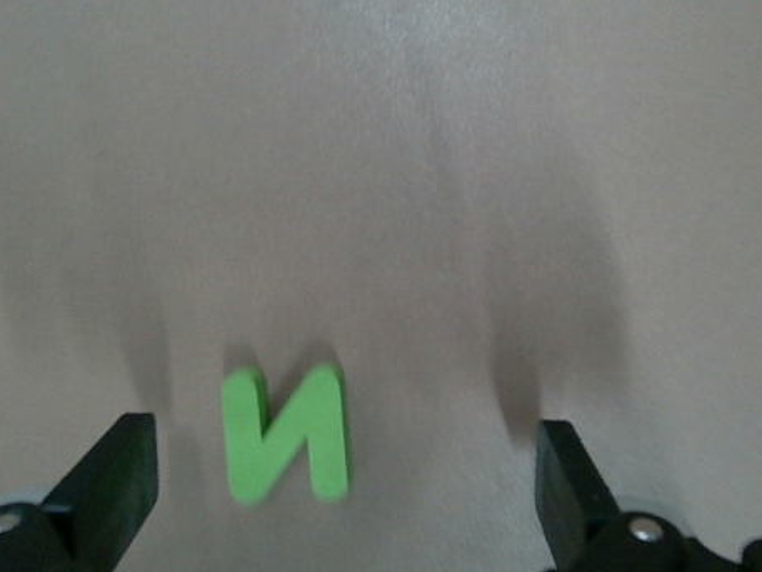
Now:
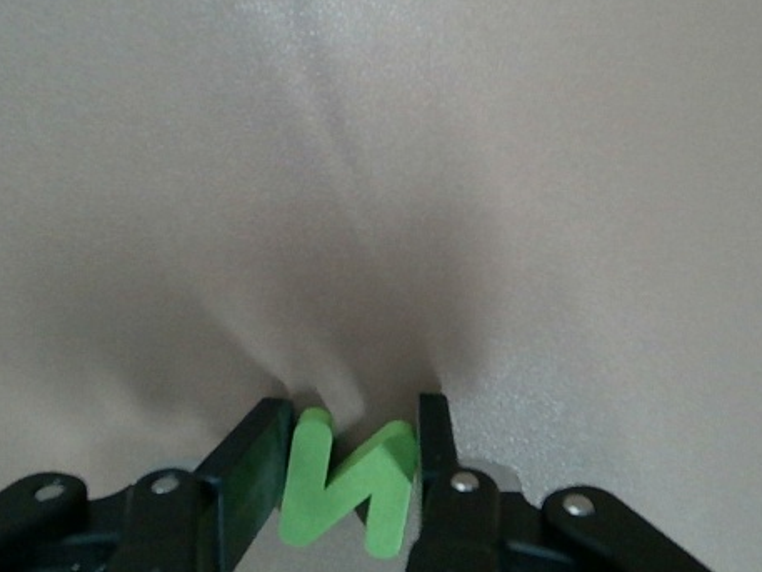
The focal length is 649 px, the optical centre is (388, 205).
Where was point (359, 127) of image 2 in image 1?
[437, 123]
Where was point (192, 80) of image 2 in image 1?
[294, 66]
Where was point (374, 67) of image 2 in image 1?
[457, 70]
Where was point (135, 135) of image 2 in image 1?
[238, 110]
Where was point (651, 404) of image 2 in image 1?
[703, 436]
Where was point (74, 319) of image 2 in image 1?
[160, 268]
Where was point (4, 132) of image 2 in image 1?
[129, 96]
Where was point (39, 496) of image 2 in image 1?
on the gripper
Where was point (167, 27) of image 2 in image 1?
[279, 18]
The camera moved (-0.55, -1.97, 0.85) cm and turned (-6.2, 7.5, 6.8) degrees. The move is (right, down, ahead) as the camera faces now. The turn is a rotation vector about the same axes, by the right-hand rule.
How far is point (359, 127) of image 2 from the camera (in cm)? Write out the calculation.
In image 1: (437, 123)
Lens distortion: small
With the camera's turn undone = (437, 123) rotated by (6.2, -7.5, -6.8) degrees = (338, 50)
Shift in y = 50 − 127 = -77 px
Pixels from centre = 50 − 205 = -155 px
Depth = (focal length × move down − pixels from centre × move ahead) / shift = (649 × (-1.97) − (-155) × 0.85) / (-77) = (-1278.53 − (-131.75)) / (-77) = -1146.78 / (-77) = 14.9 cm
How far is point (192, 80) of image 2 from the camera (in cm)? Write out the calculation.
In image 1: (294, 66)
Lens distortion: small
With the camera's turn undone = (294, 66) rotated by (6.2, -7.5, -6.8) degrees = (180, 3)
Shift in y = 3 − 80 = -77 px
Pixels from centre = 3 − 205 = -202 px
Depth = (focal length × move down − pixels from centre × move ahead) / shift = (649 × (-1.97) − (-202) × 0.85) / (-77) = (-1278.53 − (-171.7)) / (-77) = -1106.83 / (-77) = 14.4 cm
